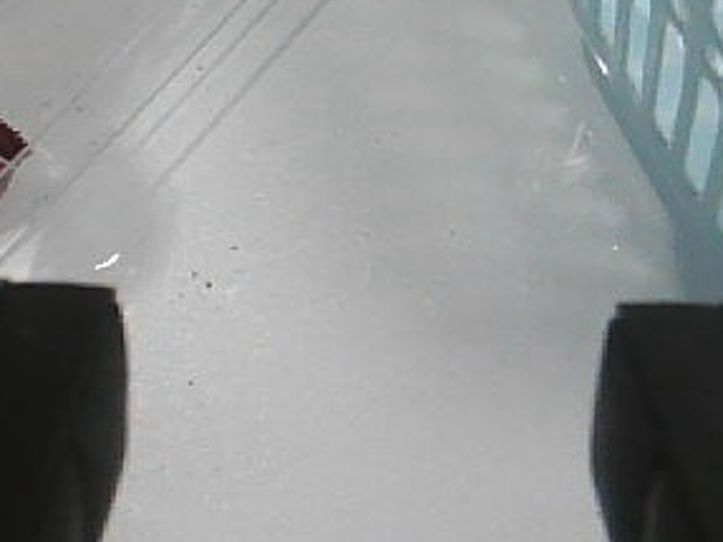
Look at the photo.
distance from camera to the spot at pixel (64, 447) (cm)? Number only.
9.4
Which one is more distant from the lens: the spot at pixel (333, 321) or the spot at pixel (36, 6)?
spot at pixel (36, 6)
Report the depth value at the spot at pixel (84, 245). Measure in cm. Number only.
39.6
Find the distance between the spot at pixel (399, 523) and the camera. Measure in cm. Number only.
35.3
